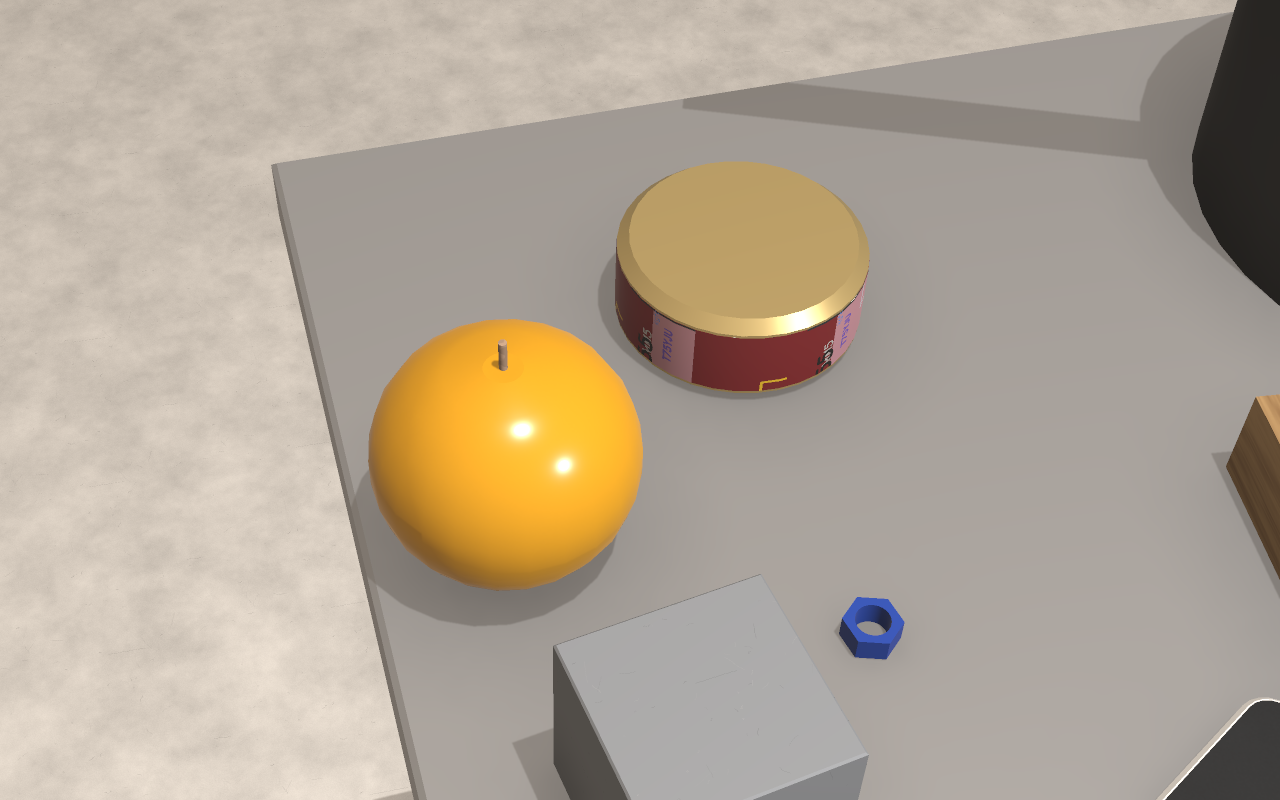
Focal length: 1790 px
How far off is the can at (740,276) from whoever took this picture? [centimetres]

Close to 59cm.

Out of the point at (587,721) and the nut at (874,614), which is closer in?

I'd say the point at (587,721).

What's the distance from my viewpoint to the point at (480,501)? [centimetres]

The camera is 49cm from the point at (480,501).

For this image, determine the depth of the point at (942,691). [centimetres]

Somewhere near 52cm.

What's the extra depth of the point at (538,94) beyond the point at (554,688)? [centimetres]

That's about 171cm.

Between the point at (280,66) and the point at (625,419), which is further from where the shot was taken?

My answer is the point at (280,66).

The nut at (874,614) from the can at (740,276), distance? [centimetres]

It's about 12cm.

